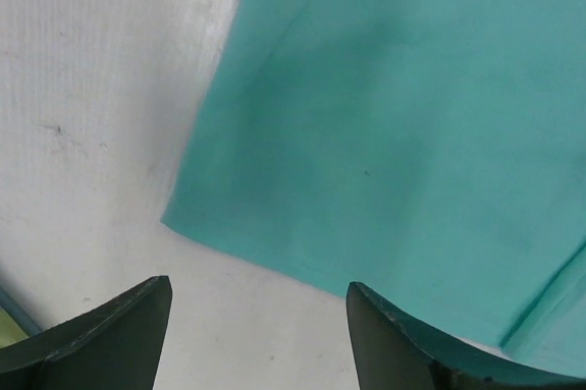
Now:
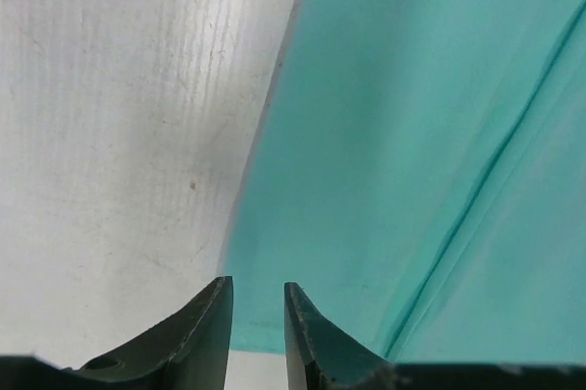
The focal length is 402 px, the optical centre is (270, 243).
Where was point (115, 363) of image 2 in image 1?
on the gripper
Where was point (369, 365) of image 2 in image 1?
on the gripper
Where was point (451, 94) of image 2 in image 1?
out of view
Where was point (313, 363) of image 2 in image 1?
on the gripper
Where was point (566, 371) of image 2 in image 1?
on the gripper
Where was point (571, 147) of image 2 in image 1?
out of view
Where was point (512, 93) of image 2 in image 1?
out of view
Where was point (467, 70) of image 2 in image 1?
out of view
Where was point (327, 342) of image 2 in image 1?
on the gripper
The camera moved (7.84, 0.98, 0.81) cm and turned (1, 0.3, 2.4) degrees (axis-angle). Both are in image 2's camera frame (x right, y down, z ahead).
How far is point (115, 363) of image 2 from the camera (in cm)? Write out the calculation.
Match in image 1: it moves with the camera, so can't triangulate
Estimated depth ≈ 7.4 cm
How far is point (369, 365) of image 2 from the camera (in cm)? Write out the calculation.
Match in image 1: it moves with the camera, so can't triangulate
Estimated depth ≈ 7.7 cm
